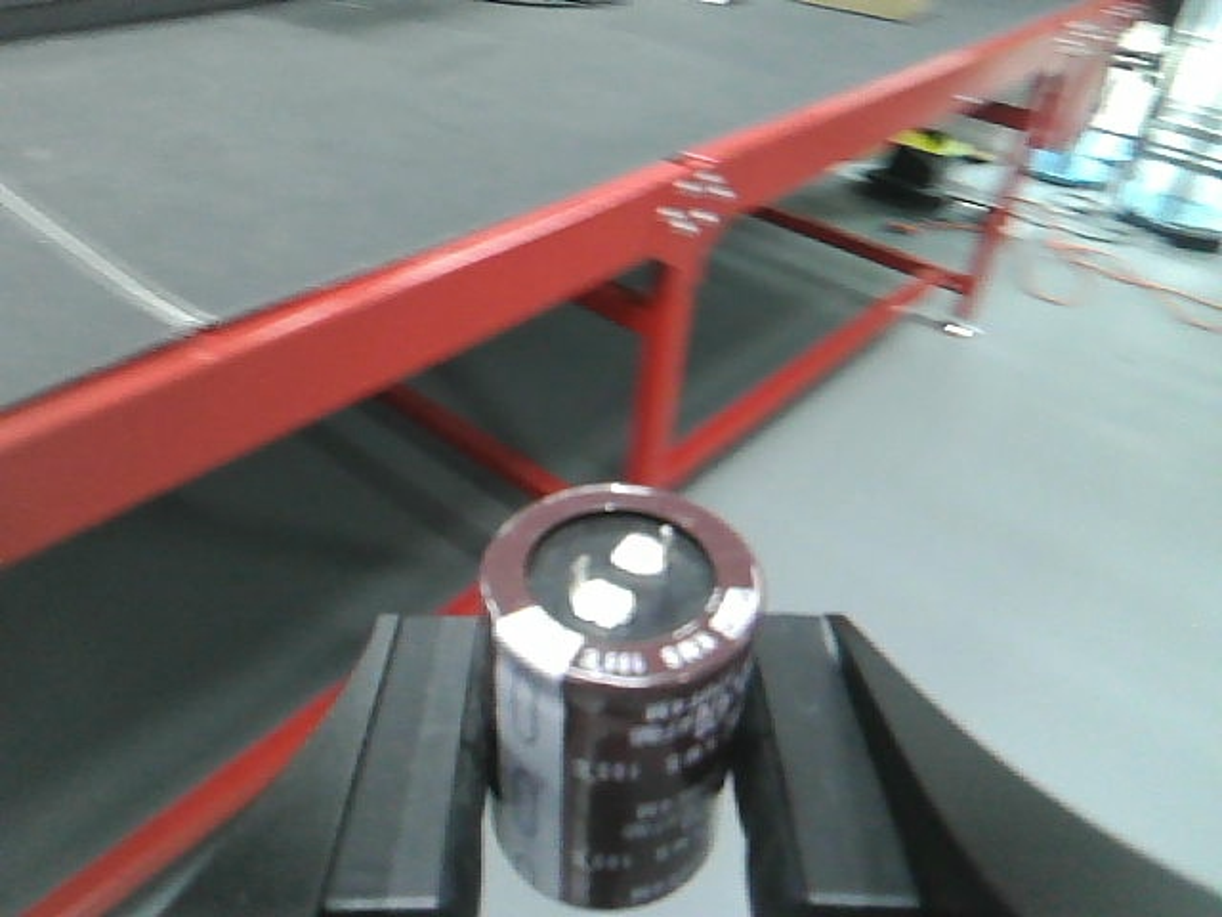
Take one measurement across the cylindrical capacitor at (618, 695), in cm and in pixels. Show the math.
True size ≈ 2.8 cm
Edges: (495, 703), (743, 687)
Size in pixels = √((743 − 495)² + (703 − 687)²) = 249 px
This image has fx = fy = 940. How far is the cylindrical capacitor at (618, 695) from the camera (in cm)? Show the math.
Distance from the camera = focal length × true size ÷ size in pixels = 940 × 2.8 ÷ 249 = 10.6 cm
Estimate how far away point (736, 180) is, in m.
0.992
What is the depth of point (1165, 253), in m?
2.668
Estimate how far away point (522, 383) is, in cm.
203.4
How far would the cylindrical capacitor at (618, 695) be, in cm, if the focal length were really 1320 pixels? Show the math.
Distance from the camera = focal length × true size ÷ size in pixels = 1320 × 2.8 ÷ 249 = 14.8 cm
